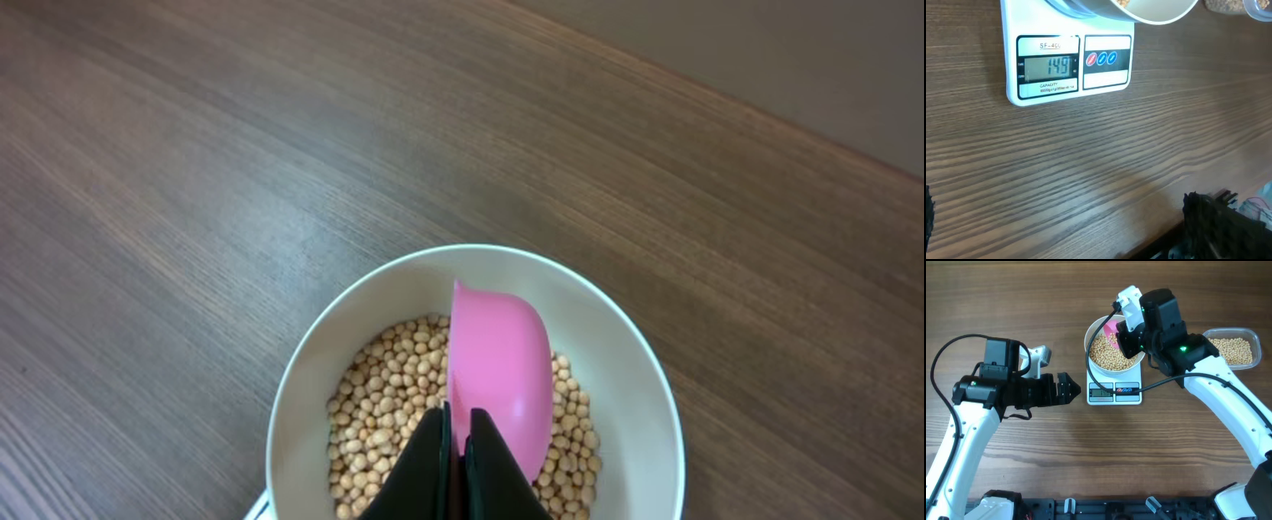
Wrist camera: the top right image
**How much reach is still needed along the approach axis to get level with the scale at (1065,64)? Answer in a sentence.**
The fingertips would come level with the scale at (1065,64) after a forward move of 17.8 centimetres.

